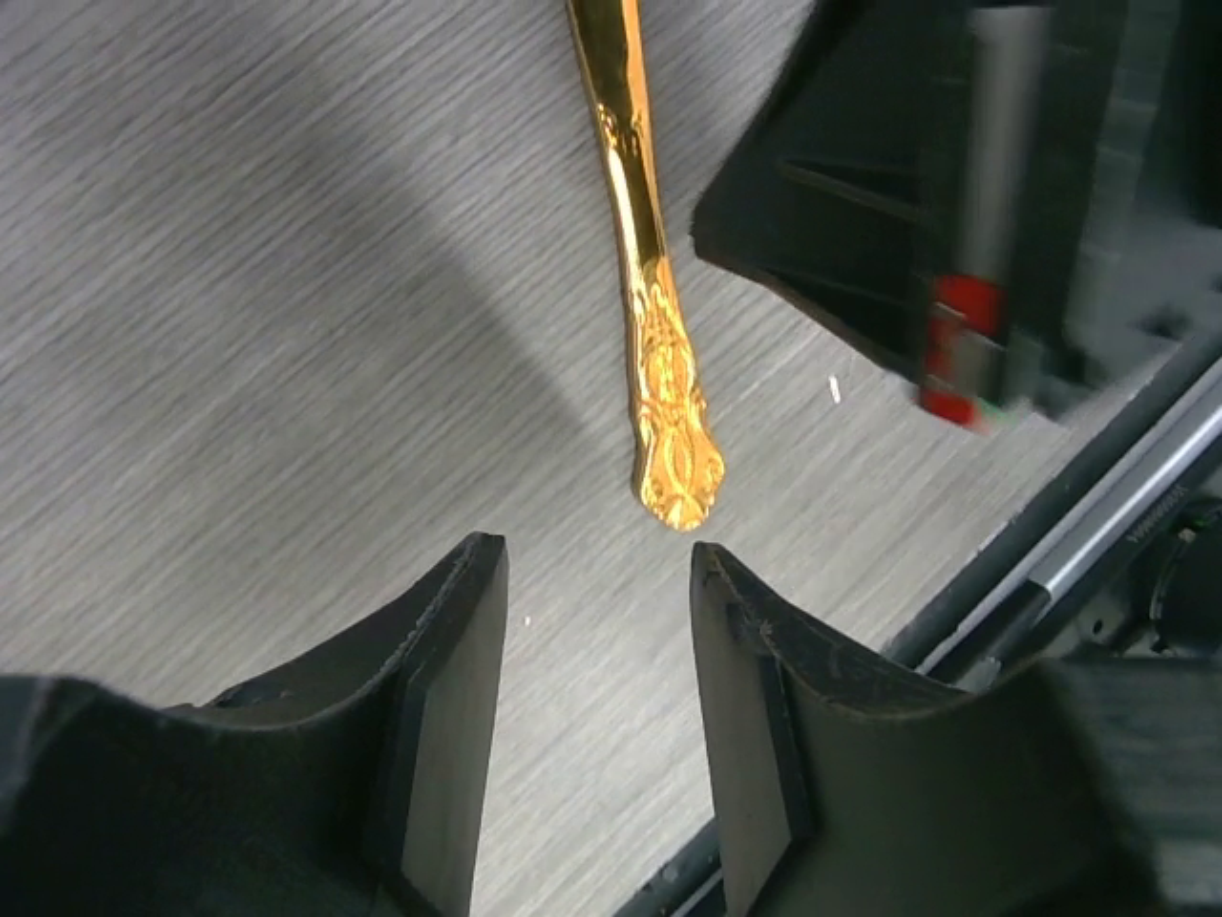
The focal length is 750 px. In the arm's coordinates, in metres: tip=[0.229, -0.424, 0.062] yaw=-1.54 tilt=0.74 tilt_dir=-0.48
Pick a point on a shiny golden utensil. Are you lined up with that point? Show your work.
Shiny golden utensil: at (680, 467)
Going straight down, the gripper lands at: (522, 492)
Offset right in the image ≈ 0.044 m
Offset up in the image ≈ 0.003 m
Image right, in the arm's axes = (cos(yaw), sin(yaw)) = (cos(-1.54), sin(-1.54)) = (0.031, -1.000)
Image up, in the arm's axes = (-sin(yaw), cos(yaw)) = (1.000, 0.031)
Move = offset right · image right + offset up · image up = 0.044 · (0.031, -1.000) + 0.003 · (1.000, 0.031) = (0.004, -0.044) m
Target = tip + move = (0.229, -0.424) + (0.004, -0.044) = (0.233, -0.468) m
Distance to move = √(0.004² + (-0.044)²) = 0.044 m
Lined up (within 0.02 m)? 0.044 ≥ 0.02, so no
